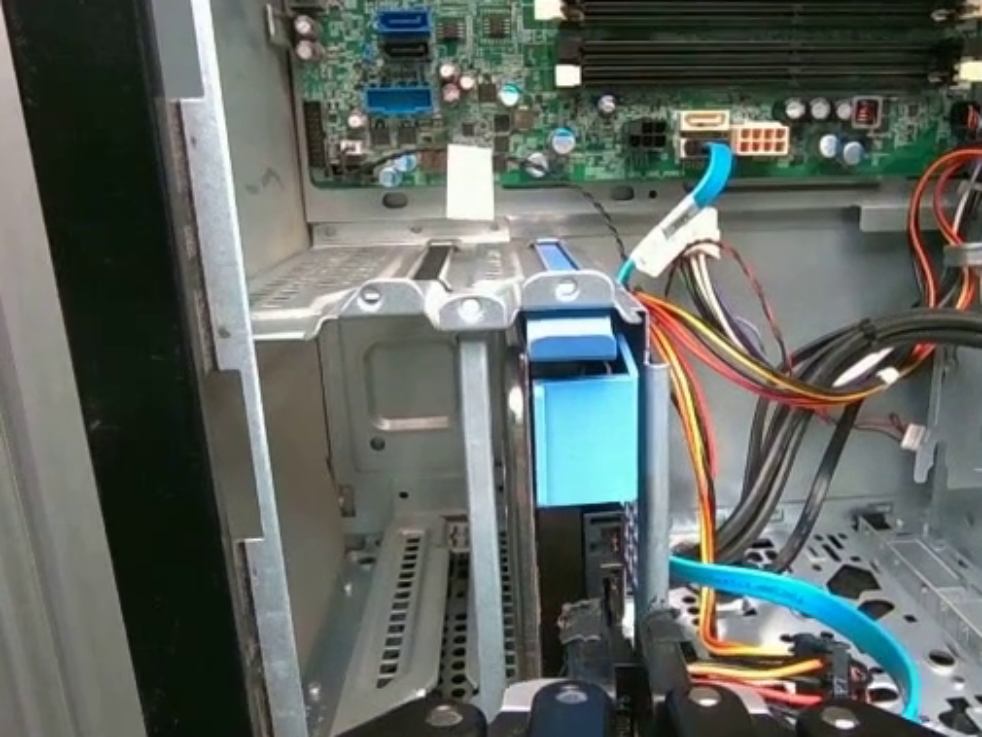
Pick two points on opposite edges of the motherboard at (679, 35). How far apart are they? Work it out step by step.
True size ≈ 24.0 cm
Edges: (290, 35), (981, 35)
Size in the image = 981 - 290 = 691 px
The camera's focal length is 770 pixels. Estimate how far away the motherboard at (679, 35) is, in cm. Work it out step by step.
Distance from the camera = focal length * true size / size in the image = 770 * 24.0 / 691 = 26.7 cm
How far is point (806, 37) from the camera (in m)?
0.269
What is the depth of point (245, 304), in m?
0.131
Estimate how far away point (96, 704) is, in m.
0.332
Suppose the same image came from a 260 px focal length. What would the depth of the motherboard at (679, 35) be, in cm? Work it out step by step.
Distance from the camera = focal length * true size / size in the image = 260 * 24.0 / 691 = 9.0 cm
